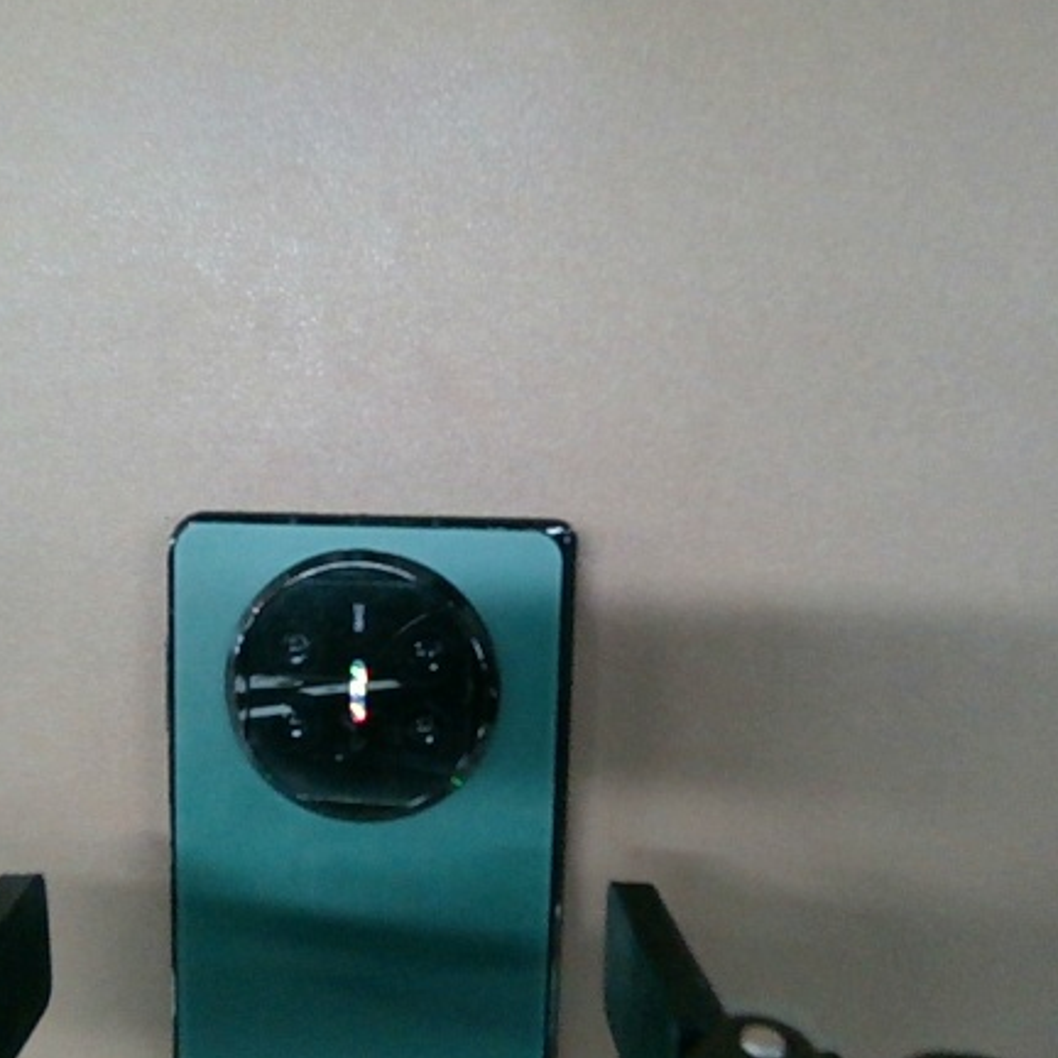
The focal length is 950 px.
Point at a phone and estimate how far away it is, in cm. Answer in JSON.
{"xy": [373, 667], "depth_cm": 16.2}
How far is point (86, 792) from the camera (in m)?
0.18
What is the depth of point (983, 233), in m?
0.16
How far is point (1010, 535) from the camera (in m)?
0.16
